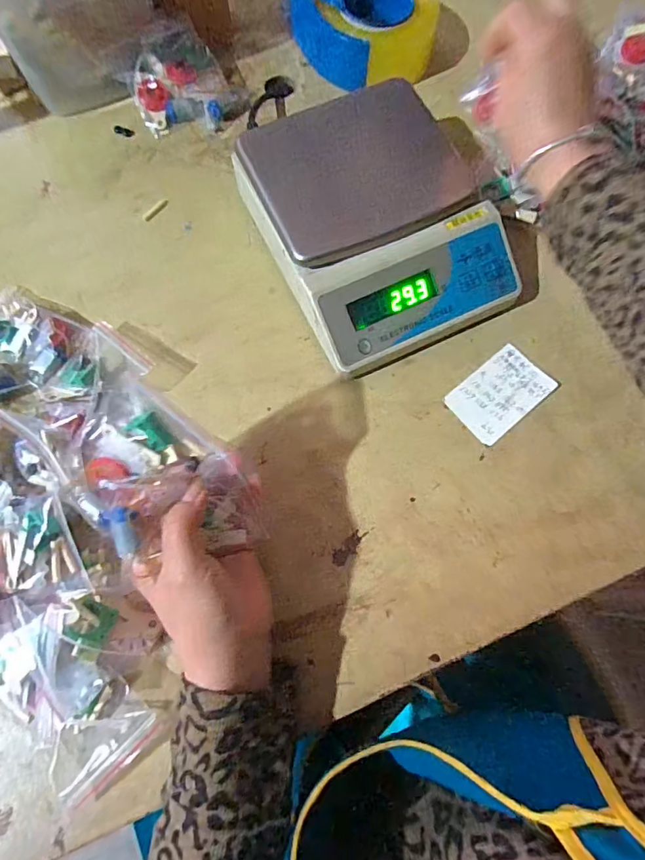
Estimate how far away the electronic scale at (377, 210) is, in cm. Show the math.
Edge pixels: (319, 104), (437, 341)
True span ≈ 24.4 cm
Span in the image = √((437 - 319)² + (341 - 104)²) = 265 px
Focal length ≈ 470 px
Distance from the camera = focal length × true span / span in the image = 470 × 24.4 / 265 = 43.3 cm
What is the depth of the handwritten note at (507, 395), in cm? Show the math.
Edge pixels: (463, 425), (534, 363)
True span ≈ 8.5 cm
Span in the image = √((534 - 463)² + (425 - 363)²) = 94 px
Distance from the camera = focal length × true span / span in the image = 470 × 8.5 / 94 = 42.5 cm
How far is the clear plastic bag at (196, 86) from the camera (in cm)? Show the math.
Edge pixels: (144, 36), (222, 128)
True span ≈ 13.2 cm
Span in the image = √((222 - 144)² + (128 - 36)²) = 121 px
Distance from the camera = focal length × true span / span in the image = 470 × 13.2 / 121 = 51.3 cm
